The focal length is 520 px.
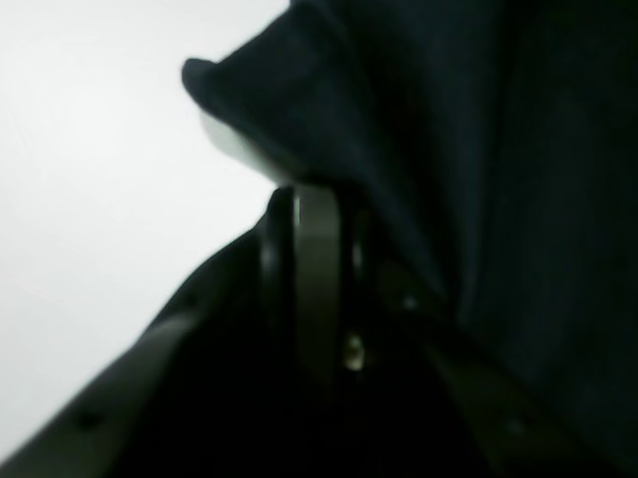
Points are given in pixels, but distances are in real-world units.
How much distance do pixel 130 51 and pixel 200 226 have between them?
5.1 cm

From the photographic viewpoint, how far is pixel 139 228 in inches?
5.44

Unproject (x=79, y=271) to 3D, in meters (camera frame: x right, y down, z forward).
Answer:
(-0.064, 0.009, 0.138)

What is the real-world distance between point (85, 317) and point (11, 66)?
7.2cm

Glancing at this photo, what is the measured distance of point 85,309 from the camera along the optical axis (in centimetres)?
13.8

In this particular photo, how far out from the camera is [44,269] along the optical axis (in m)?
0.139

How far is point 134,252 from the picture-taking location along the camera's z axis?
0.138 metres

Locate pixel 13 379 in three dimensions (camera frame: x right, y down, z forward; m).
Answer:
(-0.082, 0.038, 0.138)

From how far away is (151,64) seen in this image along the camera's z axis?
14.1 centimetres

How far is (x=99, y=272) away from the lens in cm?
13.8

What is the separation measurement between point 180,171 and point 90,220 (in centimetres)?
2.8

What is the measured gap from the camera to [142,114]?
0.459 feet

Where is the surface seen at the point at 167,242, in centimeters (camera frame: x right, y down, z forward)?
(-4.0, 0.1, 13.8)

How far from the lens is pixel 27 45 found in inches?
5.60

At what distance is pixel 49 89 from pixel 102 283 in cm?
5.5

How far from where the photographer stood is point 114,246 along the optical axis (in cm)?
13.8
